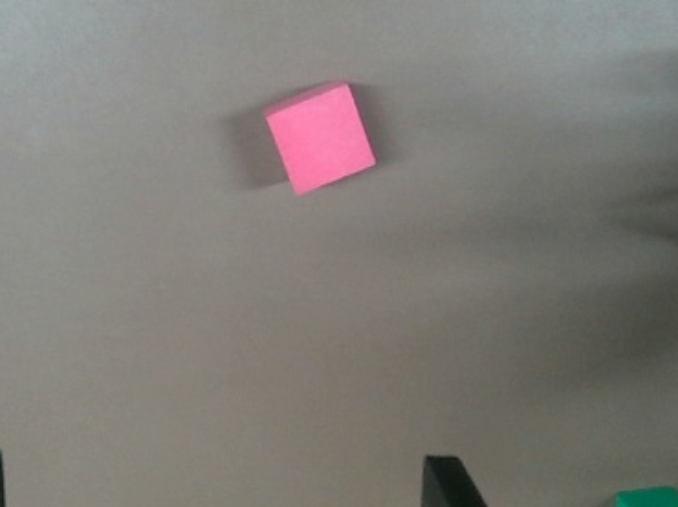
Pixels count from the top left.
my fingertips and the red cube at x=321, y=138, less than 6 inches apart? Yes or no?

No.

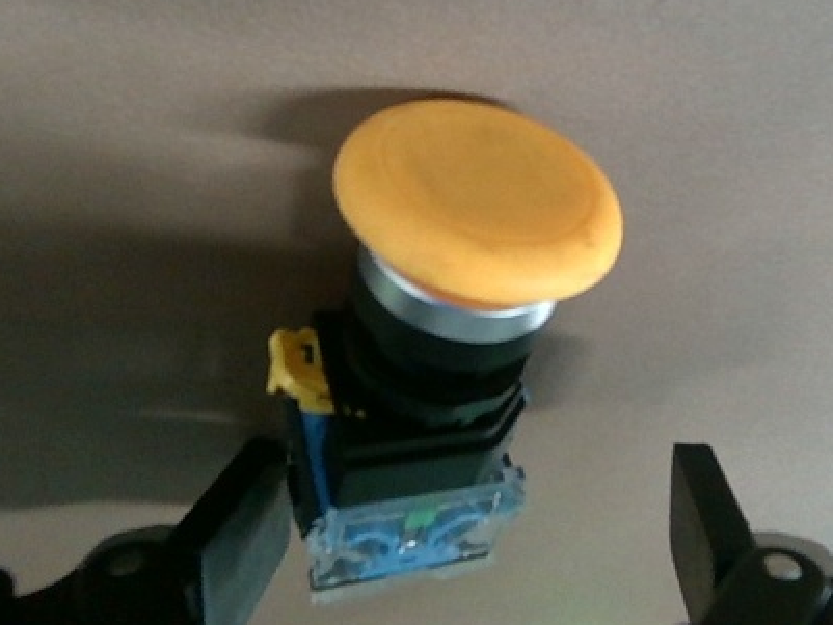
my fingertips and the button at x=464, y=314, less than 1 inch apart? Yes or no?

No.

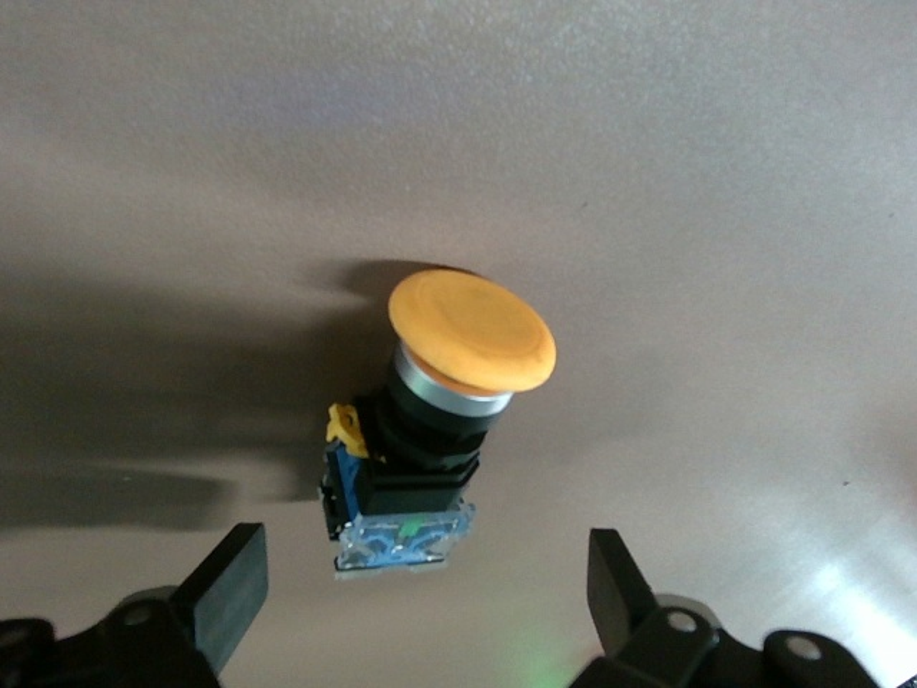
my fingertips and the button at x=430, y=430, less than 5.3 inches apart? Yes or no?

Yes.

